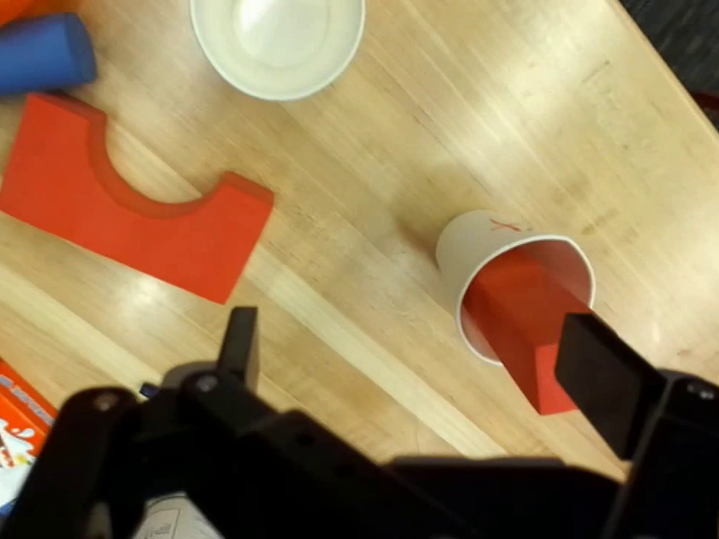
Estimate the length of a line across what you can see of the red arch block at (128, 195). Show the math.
True size ≈ 14.9 cm
Edge pixels: (14, 145), (252, 249)
Size in pixels = √((252 − 14)² + (249 − 145)²) = 260 px
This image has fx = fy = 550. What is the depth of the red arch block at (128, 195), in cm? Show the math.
Distance = focal length × true size / size in pixels = 550 × 14.9 / 260 = 31.5 cm
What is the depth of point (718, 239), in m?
0.391
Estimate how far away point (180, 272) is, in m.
0.348
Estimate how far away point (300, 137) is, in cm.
35.6
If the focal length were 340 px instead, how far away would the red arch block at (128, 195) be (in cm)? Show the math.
Distance = focal length × true size / size in pixels = 340 × 14.9 / 260 = 19.5 cm
